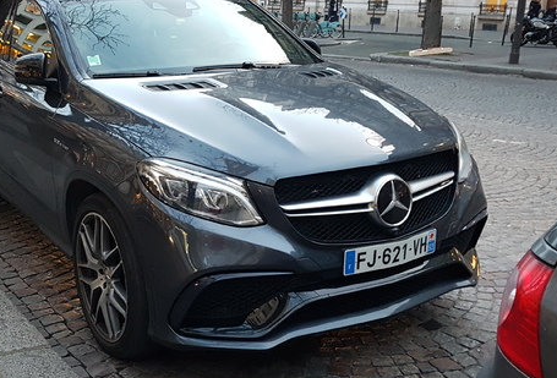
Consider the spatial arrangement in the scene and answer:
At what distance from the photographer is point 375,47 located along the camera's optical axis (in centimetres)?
2511

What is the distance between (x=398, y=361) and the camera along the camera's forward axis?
3.38m

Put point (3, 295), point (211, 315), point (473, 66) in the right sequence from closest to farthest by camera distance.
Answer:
point (211, 315), point (3, 295), point (473, 66)

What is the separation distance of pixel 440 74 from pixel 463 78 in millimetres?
1073

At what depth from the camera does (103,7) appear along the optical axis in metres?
4.14

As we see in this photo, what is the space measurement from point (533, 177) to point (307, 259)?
15.5ft

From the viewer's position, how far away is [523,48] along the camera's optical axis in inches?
911

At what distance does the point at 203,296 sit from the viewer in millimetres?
2800

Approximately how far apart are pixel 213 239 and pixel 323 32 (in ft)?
88.5

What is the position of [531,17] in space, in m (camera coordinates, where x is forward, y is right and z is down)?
(26.33, 9.41, -6.38)

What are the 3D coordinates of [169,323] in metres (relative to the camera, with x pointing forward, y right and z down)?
(2.86, -0.45, 0.56)

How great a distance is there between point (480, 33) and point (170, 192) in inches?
1260

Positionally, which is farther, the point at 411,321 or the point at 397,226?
the point at 411,321

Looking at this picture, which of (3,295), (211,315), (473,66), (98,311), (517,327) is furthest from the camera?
(473,66)

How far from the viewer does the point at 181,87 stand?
11.5 ft

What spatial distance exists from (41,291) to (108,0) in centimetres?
183

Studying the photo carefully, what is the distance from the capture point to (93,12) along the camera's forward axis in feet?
13.4

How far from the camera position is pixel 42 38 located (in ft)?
13.4

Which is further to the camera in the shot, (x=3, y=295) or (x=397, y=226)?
(x=3, y=295)

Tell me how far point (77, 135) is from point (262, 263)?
1.25 meters

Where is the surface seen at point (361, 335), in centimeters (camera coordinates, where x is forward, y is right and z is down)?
(361, 43, 76)

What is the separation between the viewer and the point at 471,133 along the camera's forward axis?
8.90 m

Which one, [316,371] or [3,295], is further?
[3,295]
